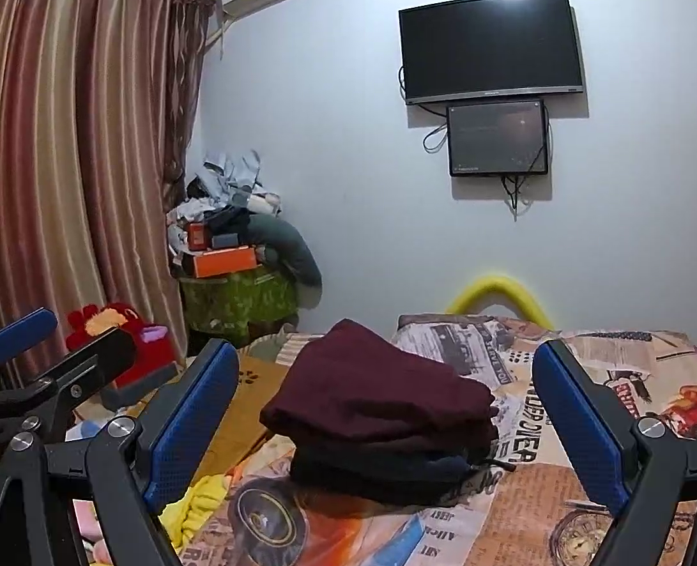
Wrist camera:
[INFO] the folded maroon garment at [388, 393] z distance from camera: 0.46 m
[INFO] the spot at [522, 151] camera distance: 1.29 m
